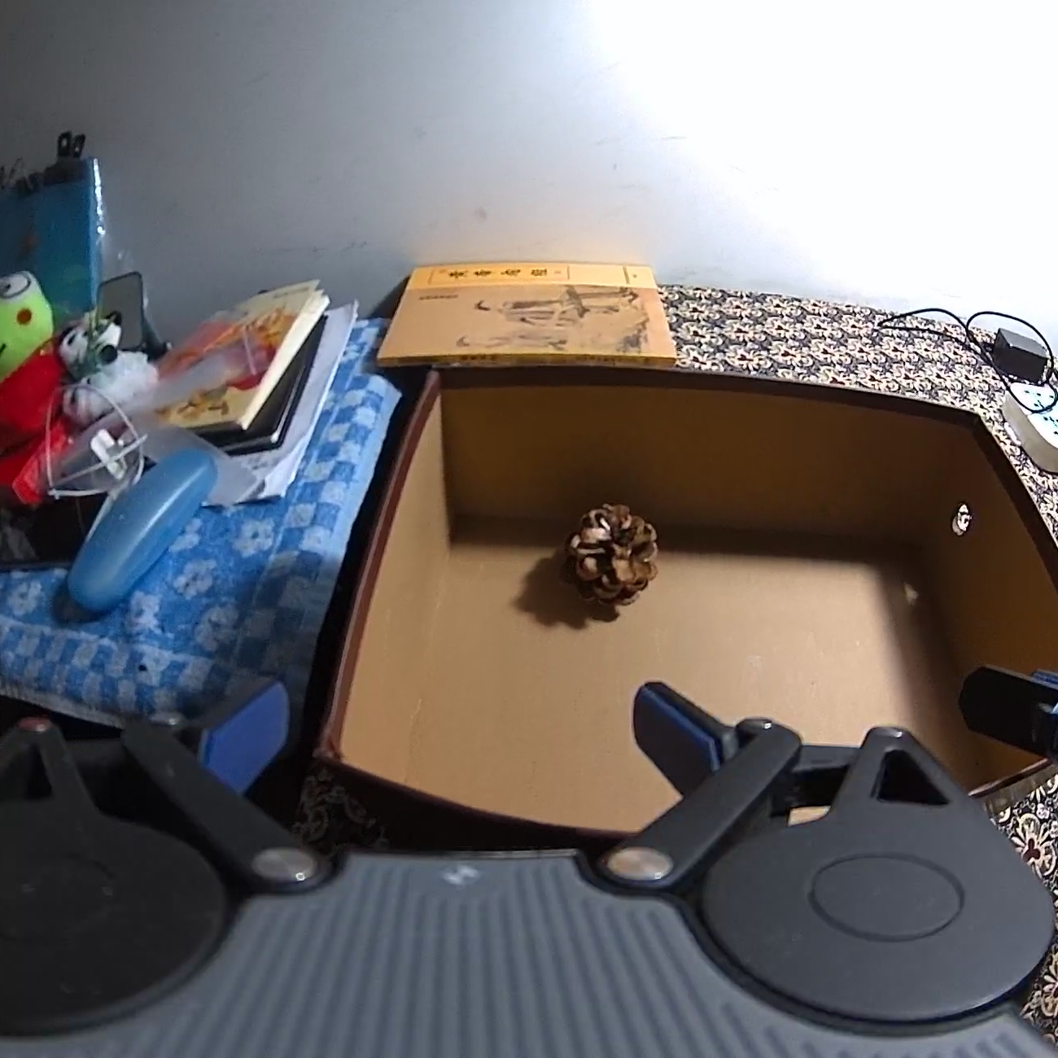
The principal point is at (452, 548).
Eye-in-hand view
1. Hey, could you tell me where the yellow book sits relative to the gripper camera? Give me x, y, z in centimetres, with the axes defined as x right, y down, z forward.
[5.7, -19.7, 50.8]
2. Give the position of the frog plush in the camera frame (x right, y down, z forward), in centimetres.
[-48.5, -23.0, 46.4]
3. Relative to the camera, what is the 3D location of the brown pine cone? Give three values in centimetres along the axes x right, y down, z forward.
[7.4, 0.6, 29.9]
